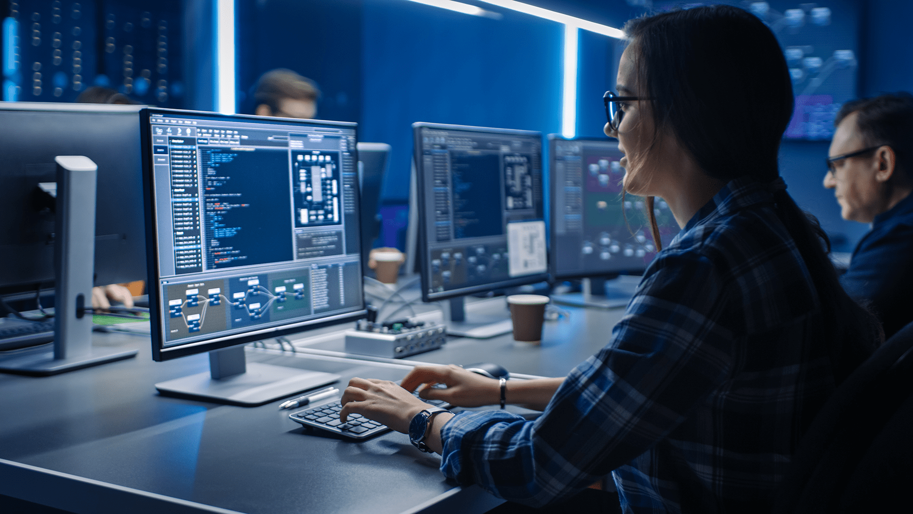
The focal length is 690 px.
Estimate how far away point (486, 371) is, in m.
1.31
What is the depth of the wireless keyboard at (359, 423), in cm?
105.6
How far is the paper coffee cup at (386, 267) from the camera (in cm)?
250.0
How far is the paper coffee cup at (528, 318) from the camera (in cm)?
172.6
